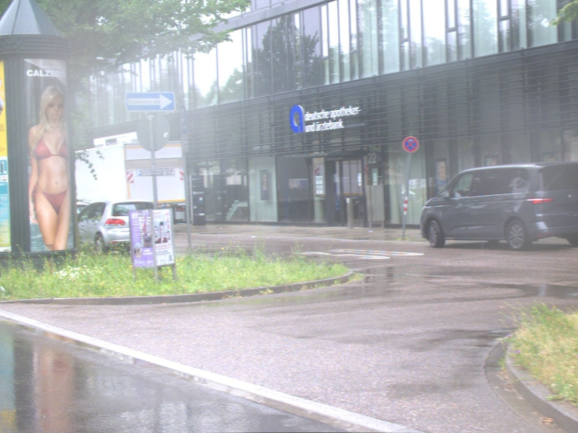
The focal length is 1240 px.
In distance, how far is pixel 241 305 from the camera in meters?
18.3

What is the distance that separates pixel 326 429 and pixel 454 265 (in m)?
16.3

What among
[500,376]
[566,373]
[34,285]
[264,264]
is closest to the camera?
[566,373]

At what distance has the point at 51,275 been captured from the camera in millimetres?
20321

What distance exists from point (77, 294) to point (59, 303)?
508mm

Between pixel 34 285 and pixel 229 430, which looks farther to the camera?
pixel 34 285

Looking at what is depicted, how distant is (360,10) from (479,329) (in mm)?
29632

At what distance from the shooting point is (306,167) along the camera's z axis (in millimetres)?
47719

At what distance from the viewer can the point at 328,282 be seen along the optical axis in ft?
65.4

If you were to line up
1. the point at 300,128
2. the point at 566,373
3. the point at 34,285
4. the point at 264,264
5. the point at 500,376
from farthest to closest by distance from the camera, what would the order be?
the point at 300,128 > the point at 264,264 > the point at 34,285 > the point at 500,376 > the point at 566,373

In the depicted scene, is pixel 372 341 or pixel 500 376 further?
pixel 372 341

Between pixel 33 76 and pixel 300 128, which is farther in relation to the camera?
pixel 300 128

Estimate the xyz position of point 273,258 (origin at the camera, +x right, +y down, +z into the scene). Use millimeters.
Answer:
(-269, 718, 21433)

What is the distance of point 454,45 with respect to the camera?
38.1m

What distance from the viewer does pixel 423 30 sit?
39182mm

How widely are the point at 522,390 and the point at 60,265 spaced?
37.0 ft

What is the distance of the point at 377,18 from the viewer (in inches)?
1653

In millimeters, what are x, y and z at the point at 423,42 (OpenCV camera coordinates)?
(4247, -5491, 39138)

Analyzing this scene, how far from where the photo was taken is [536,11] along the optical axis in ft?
112

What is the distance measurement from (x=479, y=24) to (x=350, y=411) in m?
29.4

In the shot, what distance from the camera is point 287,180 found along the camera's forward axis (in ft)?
179

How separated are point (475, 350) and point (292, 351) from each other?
5.77 ft

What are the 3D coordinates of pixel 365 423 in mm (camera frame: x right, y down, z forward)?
(514, 1380, 8289)
